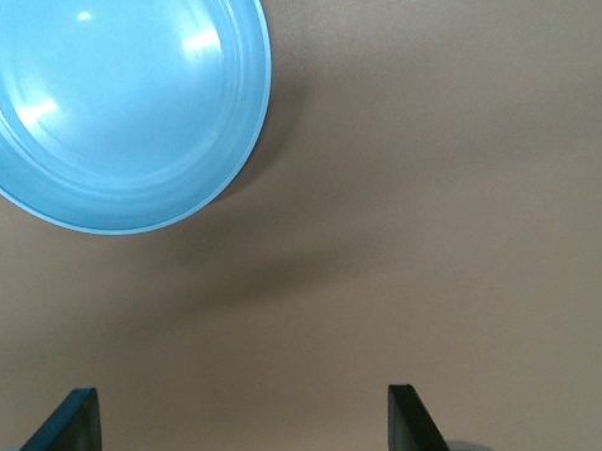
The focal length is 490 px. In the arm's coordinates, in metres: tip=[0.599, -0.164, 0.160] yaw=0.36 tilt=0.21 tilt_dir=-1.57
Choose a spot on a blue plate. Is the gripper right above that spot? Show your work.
Blue plate: at (92, 41)
Where the gripper would land: (276, 227)
Error right in the picture ~ -0.105 m
Error up in the picture ~ 0.118 m
Picture right, in the arm's axes = (cos(yaw), sin(yaw)) = (cos(0.36), sin(0.36)) = (0.936, 0.352)
Picture up, in the arm's axes = (-sin(yaw), cos(yaw)) = (-0.352, 0.936)
Move = error right * picture right + error up * picture up = -0.105 * (0.936, 0.352) + 0.118 * (-0.352, 0.936) = (-0.140, 0.073) m
Goal = tip + move = (0.599, -0.164) + (-0.140, 0.073) = (0.459, -0.091) m
Distance to move = sqrt((-0.140)**2 + 0.073**2) = 0.158 m
Lined up (within 0.02 m)? 0.158 >= 0.02, so no
